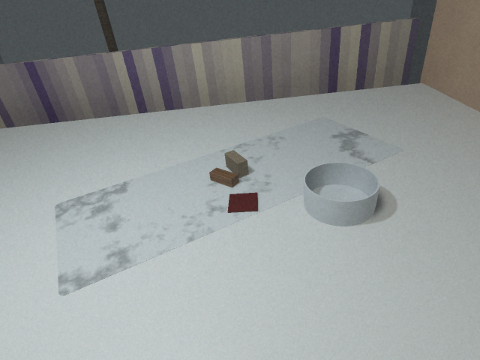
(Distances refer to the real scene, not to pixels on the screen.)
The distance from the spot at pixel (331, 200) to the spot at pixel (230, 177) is 18.9 cm.
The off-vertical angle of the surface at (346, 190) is 89°.
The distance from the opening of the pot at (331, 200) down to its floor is 4.1 cm.
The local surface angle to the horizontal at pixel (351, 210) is 89°.
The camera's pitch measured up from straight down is 58°.
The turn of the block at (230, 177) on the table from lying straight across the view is 37°.
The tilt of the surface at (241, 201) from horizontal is 0°.
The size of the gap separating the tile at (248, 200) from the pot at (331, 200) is 7.1 cm.
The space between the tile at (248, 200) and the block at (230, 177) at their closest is 2.2 cm.
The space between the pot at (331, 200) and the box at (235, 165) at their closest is 12.0 cm.
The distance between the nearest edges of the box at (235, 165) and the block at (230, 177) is 1.2 cm.
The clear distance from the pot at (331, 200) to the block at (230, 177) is 12.1 cm.
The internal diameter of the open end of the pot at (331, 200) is 10.1 cm.
